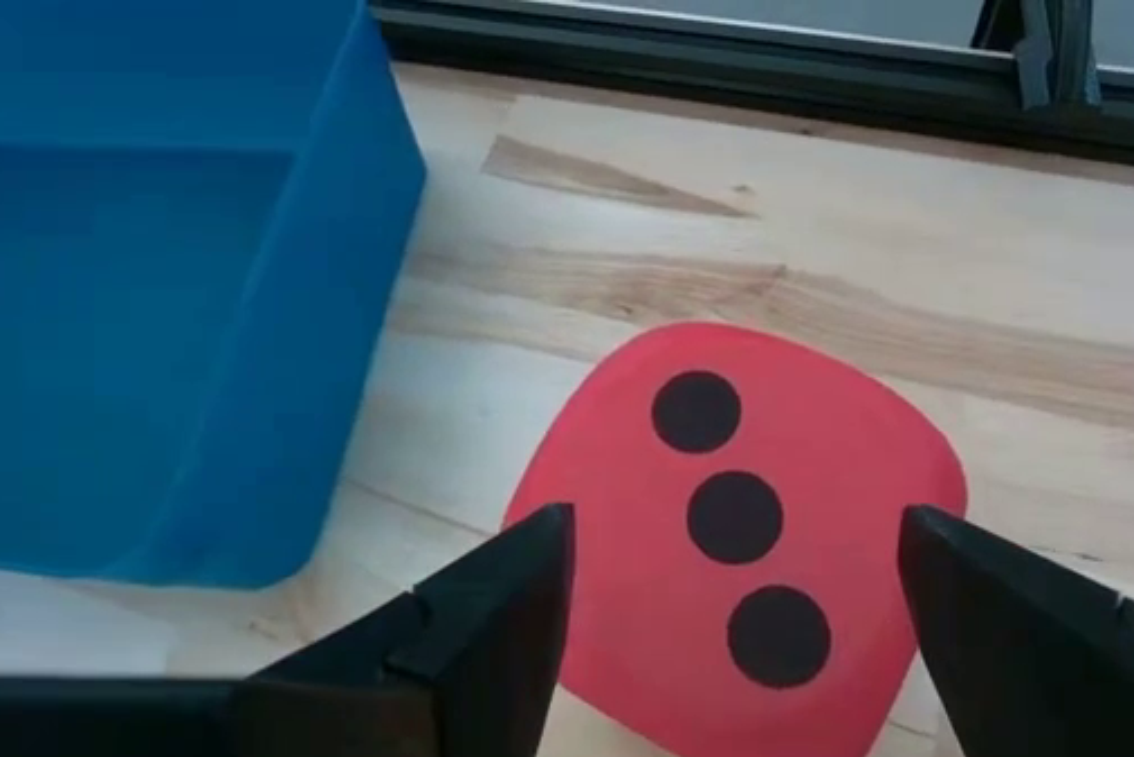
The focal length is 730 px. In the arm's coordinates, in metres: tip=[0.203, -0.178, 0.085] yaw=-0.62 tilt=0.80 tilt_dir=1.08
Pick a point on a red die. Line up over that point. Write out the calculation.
Red die: pixel (737, 459)
Going straight down, the gripper lands at: (746, 563)
Error right in the image ≈ -0.001 m
Error up in the image ≈ 0.020 m
Image right, in the arm's axes = (cos(yaw), sin(yaw)) = (cos(-0.62), sin(-0.62)) = (0.814, -0.581)
Image up, in the arm's axes = (-sin(yaw), cos(yaw)) = (0.581, 0.814)
Move = error right · image right + error up · image up = -0.001 · (0.814, -0.581) + 0.020 · (0.581, 0.814) = (0.011, 0.017) m
New position = tip + move = (0.203, -0.178) + (0.011, 0.017) = (0.214, -0.161) m
Length of the move = √(0.011² + 0.017²) = 0.02025 m
Lined up before moving (within 0.02 m)? 0.02025 ≥ 0.02, so no
